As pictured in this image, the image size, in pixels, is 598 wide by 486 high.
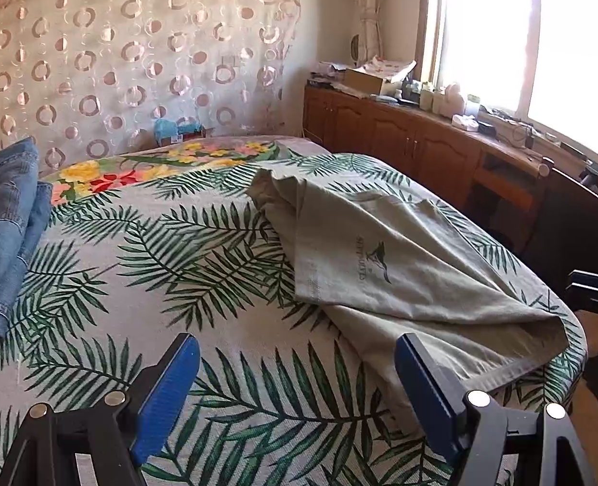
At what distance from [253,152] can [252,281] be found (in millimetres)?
1117

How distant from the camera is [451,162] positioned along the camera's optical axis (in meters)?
1.256

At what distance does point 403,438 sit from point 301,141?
149.9 cm

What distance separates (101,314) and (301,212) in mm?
185

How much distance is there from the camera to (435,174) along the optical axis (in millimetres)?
1356

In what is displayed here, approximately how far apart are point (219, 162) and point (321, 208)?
101.5 centimetres

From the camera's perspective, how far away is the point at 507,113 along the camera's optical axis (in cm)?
129.1

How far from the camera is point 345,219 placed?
24.7 centimetres

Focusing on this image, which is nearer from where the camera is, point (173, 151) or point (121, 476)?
point (121, 476)

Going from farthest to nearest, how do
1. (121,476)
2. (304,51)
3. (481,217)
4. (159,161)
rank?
1. (304,51)
2. (481,217)
3. (159,161)
4. (121,476)

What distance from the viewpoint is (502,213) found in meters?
1.219

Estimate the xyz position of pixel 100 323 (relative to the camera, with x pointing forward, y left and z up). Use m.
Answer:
(0.182, 0.149, -0.058)

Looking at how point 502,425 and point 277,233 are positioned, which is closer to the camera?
point 502,425

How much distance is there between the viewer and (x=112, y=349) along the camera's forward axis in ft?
0.544

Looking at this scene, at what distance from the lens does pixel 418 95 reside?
1643 millimetres

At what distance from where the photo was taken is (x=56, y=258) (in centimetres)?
23.2

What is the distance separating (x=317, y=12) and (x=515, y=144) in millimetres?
1705

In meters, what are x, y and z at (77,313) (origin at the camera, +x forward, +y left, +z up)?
(0.184, 0.177, -0.053)

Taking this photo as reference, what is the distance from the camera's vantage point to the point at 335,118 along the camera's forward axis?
1922 mm

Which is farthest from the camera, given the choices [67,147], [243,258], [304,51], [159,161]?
[304,51]

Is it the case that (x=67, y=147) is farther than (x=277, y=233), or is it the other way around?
(x=67, y=147)

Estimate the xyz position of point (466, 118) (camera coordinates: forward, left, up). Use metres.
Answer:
(1.255, -0.855, 0.651)

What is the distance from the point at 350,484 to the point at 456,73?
2.154 m
